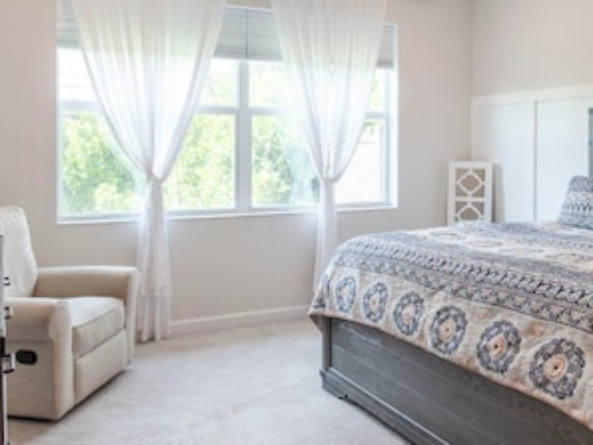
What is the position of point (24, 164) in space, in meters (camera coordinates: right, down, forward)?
(-1.63, -0.36, 3.77)

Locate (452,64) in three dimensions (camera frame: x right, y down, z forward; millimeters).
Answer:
(1309, -1325, 4984)

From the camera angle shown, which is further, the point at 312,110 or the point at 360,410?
the point at 312,110

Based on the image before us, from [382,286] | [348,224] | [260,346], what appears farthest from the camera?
[348,224]

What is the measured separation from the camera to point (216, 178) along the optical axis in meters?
4.33

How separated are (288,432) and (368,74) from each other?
2.71 metres

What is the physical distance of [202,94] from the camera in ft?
13.7

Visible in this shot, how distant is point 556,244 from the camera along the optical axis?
2.84 m

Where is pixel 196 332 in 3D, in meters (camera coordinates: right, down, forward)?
(-0.66, 0.73, 4.27)

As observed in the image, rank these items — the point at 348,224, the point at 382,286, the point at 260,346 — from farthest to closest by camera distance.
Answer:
1. the point at 348,224
2. the point at 260,346
3. the point at 382,286

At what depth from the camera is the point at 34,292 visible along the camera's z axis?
11.3 ft

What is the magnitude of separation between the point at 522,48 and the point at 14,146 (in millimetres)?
3632

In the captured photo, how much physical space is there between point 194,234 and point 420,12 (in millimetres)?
2515

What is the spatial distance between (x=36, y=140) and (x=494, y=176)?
337cm

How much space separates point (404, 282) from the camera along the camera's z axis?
2.63 metres

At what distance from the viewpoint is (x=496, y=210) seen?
4.91 metres

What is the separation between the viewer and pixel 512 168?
4.73m

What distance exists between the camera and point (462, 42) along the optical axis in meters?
5.00

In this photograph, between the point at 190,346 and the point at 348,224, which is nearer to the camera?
the point at 190,346

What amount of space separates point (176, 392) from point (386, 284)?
1286mm

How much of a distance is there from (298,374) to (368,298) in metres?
0.89

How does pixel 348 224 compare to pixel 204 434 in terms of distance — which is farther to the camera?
pixel 348 224

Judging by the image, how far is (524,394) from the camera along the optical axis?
2.03m
